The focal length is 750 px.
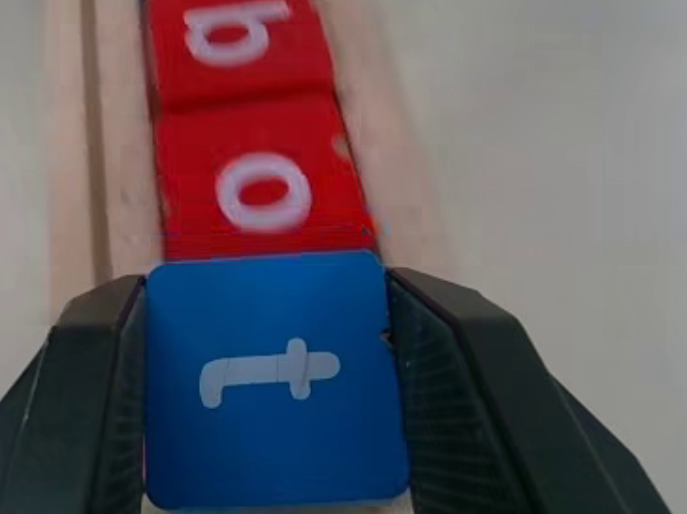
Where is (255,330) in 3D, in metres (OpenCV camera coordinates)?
(-0.011, 0.009, 0.094)

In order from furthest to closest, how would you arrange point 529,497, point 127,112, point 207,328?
point 127,112 → point 207,328 → point 529,497

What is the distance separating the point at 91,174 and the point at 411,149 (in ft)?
0.19

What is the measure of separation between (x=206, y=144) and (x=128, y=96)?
2.7 centimetres

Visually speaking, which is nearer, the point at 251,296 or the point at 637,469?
the point at 637,469

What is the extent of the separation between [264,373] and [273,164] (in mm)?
37

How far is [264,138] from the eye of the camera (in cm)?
11.8

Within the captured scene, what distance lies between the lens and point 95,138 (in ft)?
0.43

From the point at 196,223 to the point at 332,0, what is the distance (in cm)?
6.2

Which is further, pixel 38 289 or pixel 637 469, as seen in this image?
pixel 38 289

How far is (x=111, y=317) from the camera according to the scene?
3.09 inches

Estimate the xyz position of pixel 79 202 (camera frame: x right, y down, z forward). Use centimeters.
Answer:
(-4.7, -1.0, 12.8)

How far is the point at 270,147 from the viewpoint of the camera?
118 mm

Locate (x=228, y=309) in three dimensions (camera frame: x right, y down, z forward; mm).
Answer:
(-15, 7, 95)

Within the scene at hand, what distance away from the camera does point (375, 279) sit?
9.9 cm

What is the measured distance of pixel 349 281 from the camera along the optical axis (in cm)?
9.8

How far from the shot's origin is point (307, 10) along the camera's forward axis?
12.9 centimetres

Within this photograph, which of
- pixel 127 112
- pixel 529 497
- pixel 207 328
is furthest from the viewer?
pixel 127 112

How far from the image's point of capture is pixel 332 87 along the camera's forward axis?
0.405 ft

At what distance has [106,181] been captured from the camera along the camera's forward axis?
0.13 meters

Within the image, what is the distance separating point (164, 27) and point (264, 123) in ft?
0.09
